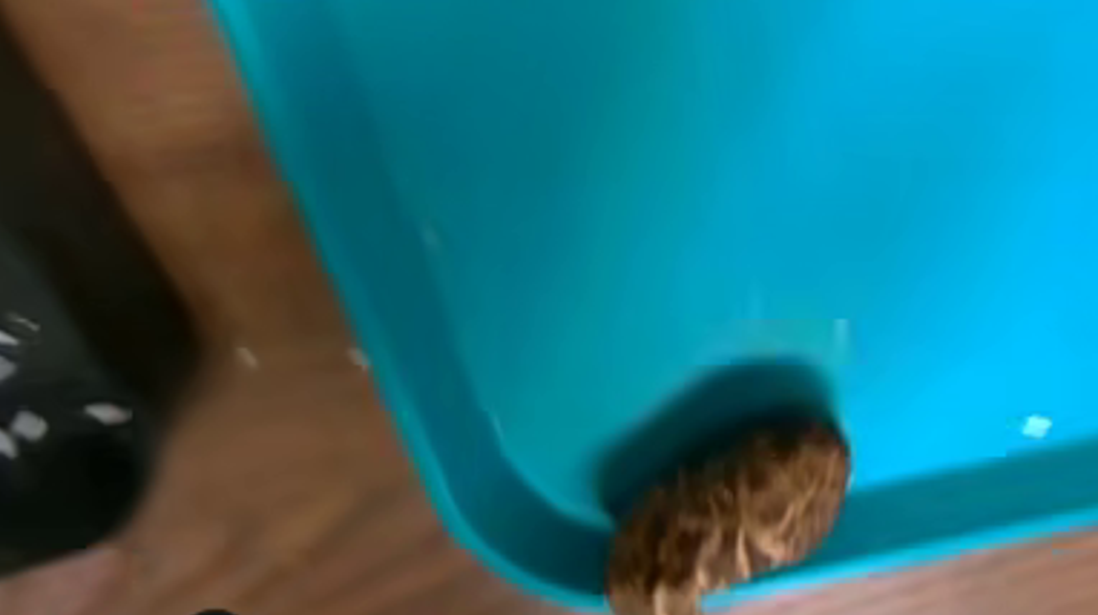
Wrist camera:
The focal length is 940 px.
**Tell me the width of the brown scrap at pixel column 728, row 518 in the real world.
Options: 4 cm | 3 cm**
3 cm

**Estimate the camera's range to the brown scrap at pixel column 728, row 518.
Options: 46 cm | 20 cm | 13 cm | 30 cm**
20 cm

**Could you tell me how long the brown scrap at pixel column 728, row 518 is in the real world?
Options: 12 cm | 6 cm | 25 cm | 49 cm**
6 cm

